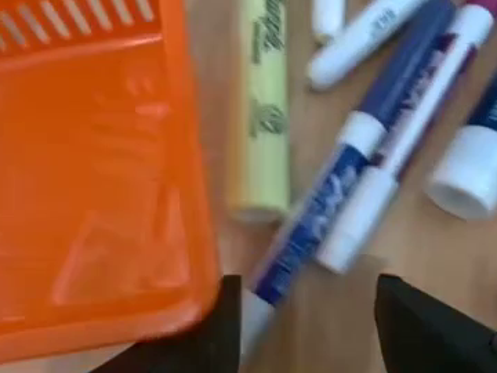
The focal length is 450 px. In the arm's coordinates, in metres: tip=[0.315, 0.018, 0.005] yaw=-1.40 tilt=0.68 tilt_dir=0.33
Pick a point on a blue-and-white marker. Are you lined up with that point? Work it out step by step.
Blue-and-white marker: pixel (308, 230)
Where the gripper would land, going straight down: (314, 306)
Error right in the picture ≈ -0.001 m
Error up in the picture ≈ 0.019 m
Picture right, in the arm's axes = (cos(yaw), sin(yaw)) = (cos(-1.40), sin(-1.40)) = (0.170, -0.985)
Picture up, in the arm's axes = (-sin(yaw), cos(yaw)) = (0.985, 0.170)
Move = error right × picture right + error up × picture up = -0.001 × (0.170, -0.985) + 0.019 × (0.985, 0.170) = (0.019, 0.004) m
Goal = tip + move = (0.315, 0.018) + (0.019, 0.004) = (0.334, 0.022) m
Distance to move = √(0.019² + 0.004²) = 0.019 m
Lined up (within 0.02 m)? 0.019 < 0.02, so yes
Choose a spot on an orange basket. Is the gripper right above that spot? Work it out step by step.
Orange basket: pixel (7, 174)
Where the gripper would land, going straight down: (314, 306)
Error right in the picture ≈ -0.095 m
Error up in the picture ≈ 0.042 m
Picture right, in the arm's axes = (cos(yaw), sin(yaw)) = (cos(-1.40), sin(-1.40)) = (0.170, -0.985)
Picture up, in the arm's axes = (-sin(yaw), cos(yaw)) = (0.985, 0.170)
Move = error right × picture right + error up × picture up = -0.095 × (0.170, -0.985) + 0.042 × (0.985, 0.170) = (0.025, 0.101) m
Goal = tip + move = (0.315, 0.018) + (0.025, 0.101) = (0.340, 0.119) m
Distance to move = √(0.025² + 0.101²) = 0.104 m
Lined up (within 0.02 m)? 0.104 ≥ 0.02, so no
